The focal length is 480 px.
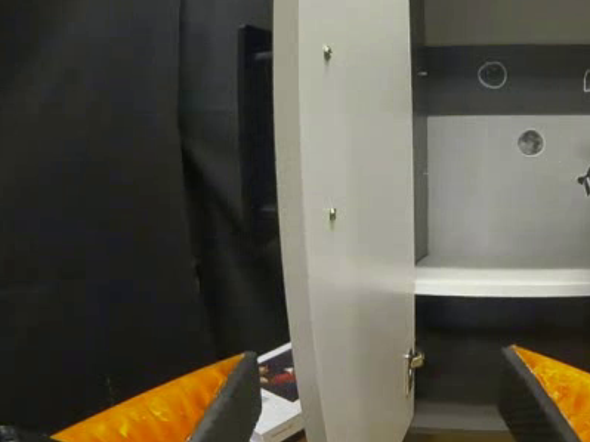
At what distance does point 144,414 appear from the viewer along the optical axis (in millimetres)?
117

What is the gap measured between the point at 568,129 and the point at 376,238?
442mm

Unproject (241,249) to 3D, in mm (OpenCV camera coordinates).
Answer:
(-131, 80, 1153)

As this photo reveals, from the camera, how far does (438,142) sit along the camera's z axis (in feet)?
2.19

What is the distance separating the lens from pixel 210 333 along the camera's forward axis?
1.27 meters

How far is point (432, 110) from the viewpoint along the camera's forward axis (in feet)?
2.15

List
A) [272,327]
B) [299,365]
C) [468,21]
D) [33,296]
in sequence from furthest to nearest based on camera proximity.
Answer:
[272,327]
[33,296]
[468,21]
[299,365]

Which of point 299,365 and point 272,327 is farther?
point 272,327

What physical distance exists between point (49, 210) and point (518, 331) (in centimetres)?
86.1

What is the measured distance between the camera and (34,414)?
809 millimetres

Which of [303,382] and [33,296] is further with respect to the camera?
[33,296]

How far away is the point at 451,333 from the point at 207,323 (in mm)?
691

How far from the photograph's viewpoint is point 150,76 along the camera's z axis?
38.64 inches

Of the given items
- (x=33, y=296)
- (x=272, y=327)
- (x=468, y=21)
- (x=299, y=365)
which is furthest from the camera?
(x=272, y=327)

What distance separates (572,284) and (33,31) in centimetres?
97.3

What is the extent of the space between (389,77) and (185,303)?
0.92 meters

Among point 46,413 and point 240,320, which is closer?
point 46,413

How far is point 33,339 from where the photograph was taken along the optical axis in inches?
32.22

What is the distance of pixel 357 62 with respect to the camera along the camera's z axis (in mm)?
283

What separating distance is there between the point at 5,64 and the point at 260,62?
73.2cm

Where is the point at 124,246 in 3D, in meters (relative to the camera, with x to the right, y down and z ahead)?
(-0.370, 0.070, 0.983)

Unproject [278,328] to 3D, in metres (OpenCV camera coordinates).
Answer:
(-0.049, 0.314, 1.187)

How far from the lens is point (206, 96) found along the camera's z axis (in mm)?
1089
